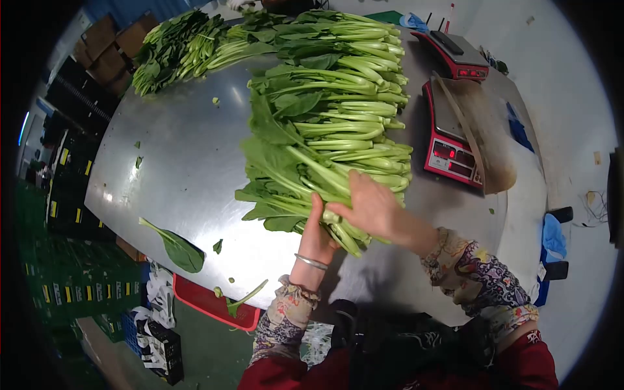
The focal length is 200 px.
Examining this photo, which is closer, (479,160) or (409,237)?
(409,237)

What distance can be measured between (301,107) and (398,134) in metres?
0.342

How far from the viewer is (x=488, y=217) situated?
467 mm

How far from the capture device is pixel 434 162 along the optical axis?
18.08 inches

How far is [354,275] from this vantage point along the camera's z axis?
0.447m

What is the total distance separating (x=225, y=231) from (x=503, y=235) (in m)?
0.841

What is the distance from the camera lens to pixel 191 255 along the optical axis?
1.507 ft

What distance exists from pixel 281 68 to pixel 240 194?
1.027 feet

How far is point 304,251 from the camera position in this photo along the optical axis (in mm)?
307

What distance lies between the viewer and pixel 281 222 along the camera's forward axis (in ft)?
1.465

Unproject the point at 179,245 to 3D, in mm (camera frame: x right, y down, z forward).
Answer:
(-406, 140, 468)

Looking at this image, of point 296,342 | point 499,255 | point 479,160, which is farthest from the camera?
point 499,255

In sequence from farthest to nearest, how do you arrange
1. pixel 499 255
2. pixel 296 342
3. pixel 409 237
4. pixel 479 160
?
pixel 499 255 → pixel 479 160 → pixel 296 342 → pixel 409 237

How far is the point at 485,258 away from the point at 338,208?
0.244 metres

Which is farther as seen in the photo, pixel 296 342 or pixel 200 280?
pixel 200 280

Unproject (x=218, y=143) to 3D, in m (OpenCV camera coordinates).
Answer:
(-0.310, -0.170, 0.546)

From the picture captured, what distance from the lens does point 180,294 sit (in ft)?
2.894

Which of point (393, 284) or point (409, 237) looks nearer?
point (409, 237)

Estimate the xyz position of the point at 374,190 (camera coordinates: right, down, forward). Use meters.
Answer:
(0.085, -0.011, 0.295)

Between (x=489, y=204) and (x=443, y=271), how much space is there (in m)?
0.477

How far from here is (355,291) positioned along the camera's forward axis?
17.12 inches

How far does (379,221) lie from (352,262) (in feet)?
0.717

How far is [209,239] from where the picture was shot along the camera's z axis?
47.4 cm
